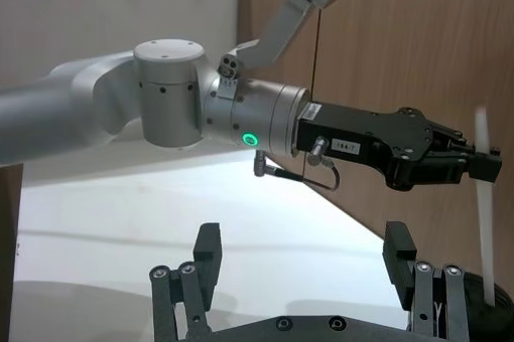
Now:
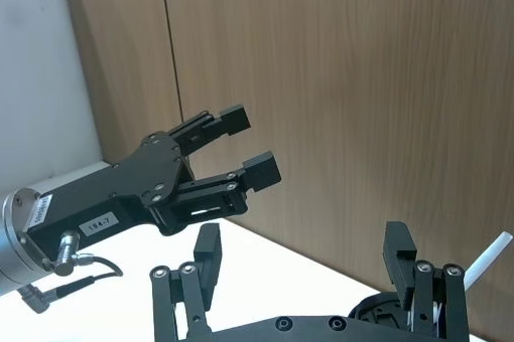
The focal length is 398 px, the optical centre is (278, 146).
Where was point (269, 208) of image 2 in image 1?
[370, 196]
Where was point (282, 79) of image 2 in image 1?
[411, 75]
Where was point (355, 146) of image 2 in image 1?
hidden
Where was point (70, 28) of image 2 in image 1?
[235, 15]
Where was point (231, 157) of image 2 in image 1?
hidden
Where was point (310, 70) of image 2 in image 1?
[440, 69]
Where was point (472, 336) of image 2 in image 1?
out of view
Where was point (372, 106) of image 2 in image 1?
[493, 108]
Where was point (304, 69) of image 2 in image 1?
[434, 68]
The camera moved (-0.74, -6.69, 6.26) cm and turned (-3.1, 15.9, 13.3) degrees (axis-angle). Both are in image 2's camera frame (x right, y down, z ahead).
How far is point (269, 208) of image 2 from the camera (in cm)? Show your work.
In image 1: (370, 196)
Lens distortion: small
Without the rotation = (370, 196) rotated by (3.1, -15.9, -13.3) degrees = (265, 164)
Parallax in y = 164 - 208 = -44 px
Pixels from centre = 164 - 146 = 18 px
Depth = (focal length * move down - pixels from centre * move ahead) / parallax = (398 * (-6.69) - 18 * 6.26) / (-44) = (-2662.62 - 112.68) / (-44) = -2775.3 / (-44) = 63.1 cm
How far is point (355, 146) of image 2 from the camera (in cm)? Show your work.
In image 1: hidden, so can't triangulate
Depth: about 47.5 cm
